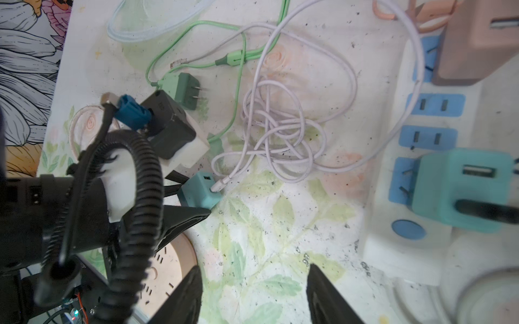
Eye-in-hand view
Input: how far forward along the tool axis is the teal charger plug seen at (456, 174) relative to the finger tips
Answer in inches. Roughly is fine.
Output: 1 inch in the pointing direction.
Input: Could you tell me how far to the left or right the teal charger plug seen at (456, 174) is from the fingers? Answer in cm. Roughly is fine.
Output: Roughly 11 centimeters to the right.
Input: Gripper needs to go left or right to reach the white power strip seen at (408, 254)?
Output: My answer: right.
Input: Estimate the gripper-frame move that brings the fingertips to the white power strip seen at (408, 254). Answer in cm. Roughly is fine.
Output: Go 12 centimeters to the right, 3 centimeters down and 3 centimeters forward.
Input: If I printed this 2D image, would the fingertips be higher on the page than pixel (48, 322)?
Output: Yes.
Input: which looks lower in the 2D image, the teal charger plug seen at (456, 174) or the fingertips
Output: The fingertips are lower in the 2D image.
